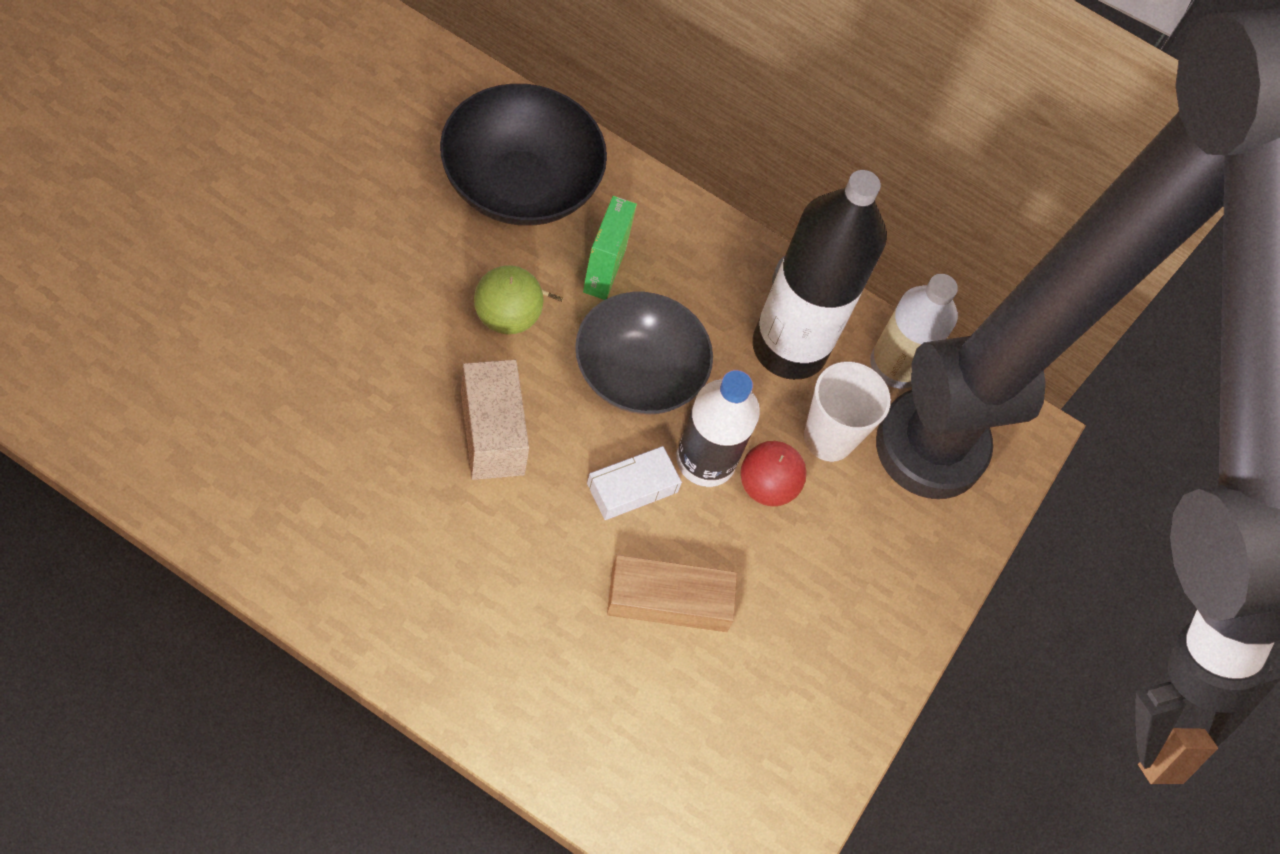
Query: How far away does the block at (672, 593) sit from the point where this was shot?
Result: about 1.54 m
Query: the camera and the point at (16, 313) less than 3.5 m apart? (yes/no)
Result: yes
Query: Next, the distance between the point at (988, 155) and the point at (685, 377).
Result: about 0.58 m
Query: For this photo, is the box at (634, 483) or the point at (988, 155) closer to the camera?
Result: the box at (634, 483)
Query: Is the gap between the camera and the bottle at (821, 279) smaller than 0.8 m? (yes/no)
Result: no
Query: Let me know the depth of the point at (840, 323).
Result: about 1.62 m
Query: What distance is there between the box at (634, 483) and the bottle at (821, 279)?
Result: about 0.28 m
Query: please estimate depth for the point at (701, 380)
Result: about 1.65 m
